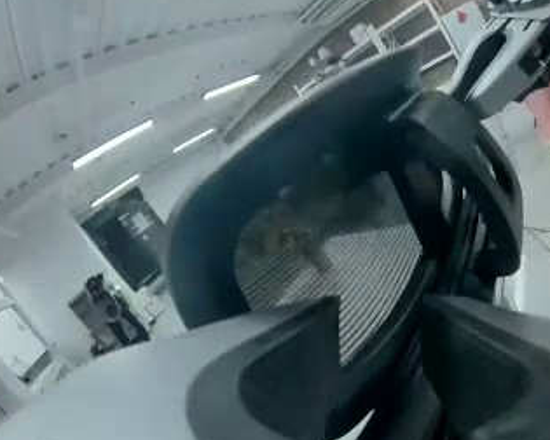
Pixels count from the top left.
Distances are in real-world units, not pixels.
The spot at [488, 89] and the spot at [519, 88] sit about 3 centimetres from each other.
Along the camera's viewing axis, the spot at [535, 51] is 11 centimetres out.
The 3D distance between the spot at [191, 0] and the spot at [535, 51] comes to 326 centimetres.
